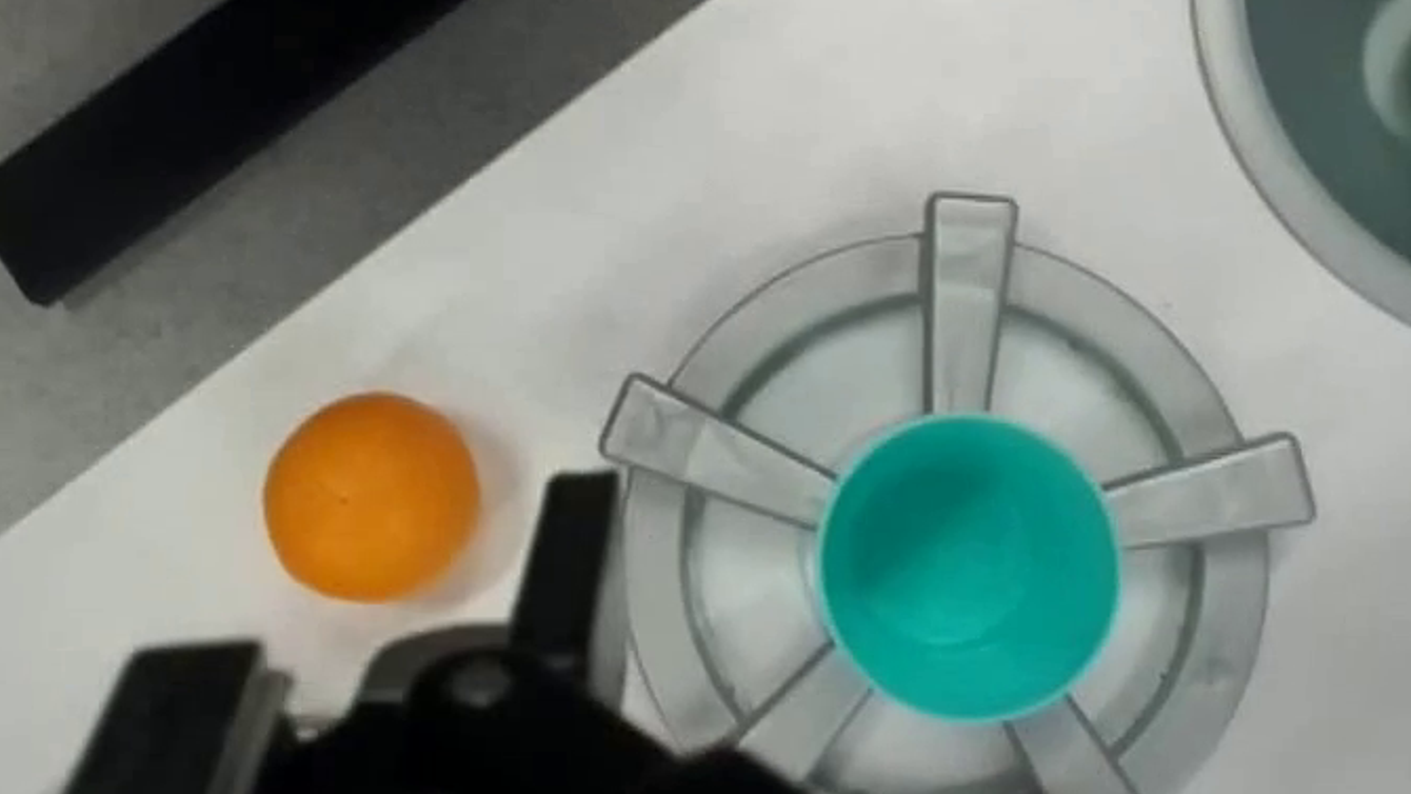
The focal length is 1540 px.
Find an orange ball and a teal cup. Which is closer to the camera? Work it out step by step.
Orange ball: at (375, 493), depth ≈ 29.9 cm
Teal cup: at (965, 557), depth ≈ 25.6 cm
Compare the depths: 25.6 < 29.9
Answer: teal cup
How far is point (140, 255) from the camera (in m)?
0.811
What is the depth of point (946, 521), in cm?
25.4
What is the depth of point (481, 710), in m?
0.111
